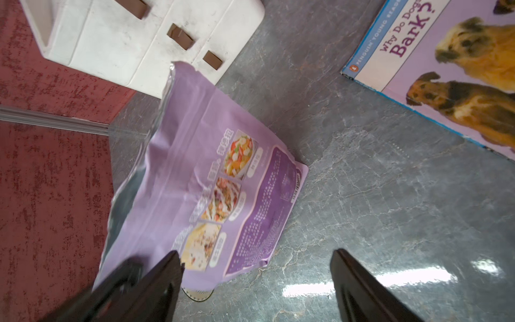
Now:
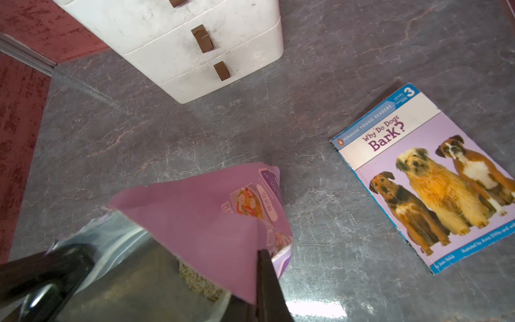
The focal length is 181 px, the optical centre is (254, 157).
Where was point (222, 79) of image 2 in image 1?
[216, 68]
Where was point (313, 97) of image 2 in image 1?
[308, 37]
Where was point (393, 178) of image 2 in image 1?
[437, 77]
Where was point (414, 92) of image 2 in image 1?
out of view
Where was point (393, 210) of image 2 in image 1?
[451, 116]
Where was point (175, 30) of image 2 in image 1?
[154, 41]
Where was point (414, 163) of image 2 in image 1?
[463, 43]
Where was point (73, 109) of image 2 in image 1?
[126, 153]
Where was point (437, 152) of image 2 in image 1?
[496, 11]
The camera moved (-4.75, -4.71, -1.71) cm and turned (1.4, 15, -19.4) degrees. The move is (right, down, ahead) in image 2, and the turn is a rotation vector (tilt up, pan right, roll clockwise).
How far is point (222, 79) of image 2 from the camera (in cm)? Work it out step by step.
Same point in image 1: (216, 68)
Lens distortion: small, but non-square pixels can throw off triangulation
Depth by eye ~ 37.9 cm
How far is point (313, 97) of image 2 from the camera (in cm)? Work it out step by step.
Same point in image 1: (308, 37)
Lens distortion: small, but non-square pixels can throw off triangulation
Depth by eye ~ 35.6 cm
